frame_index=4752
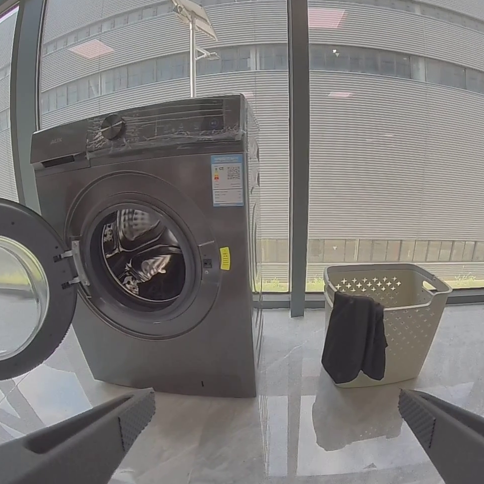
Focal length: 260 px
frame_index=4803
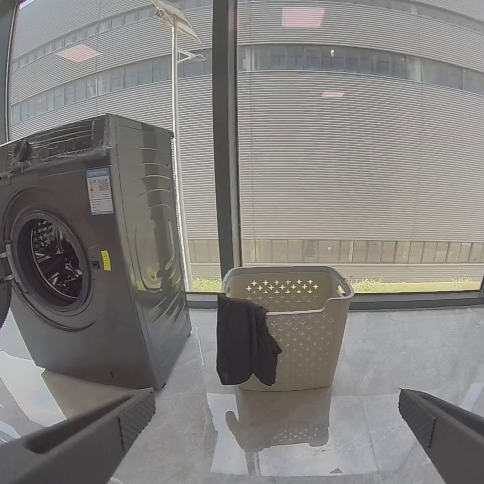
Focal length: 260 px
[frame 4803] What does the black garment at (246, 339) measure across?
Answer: 16.2 cm
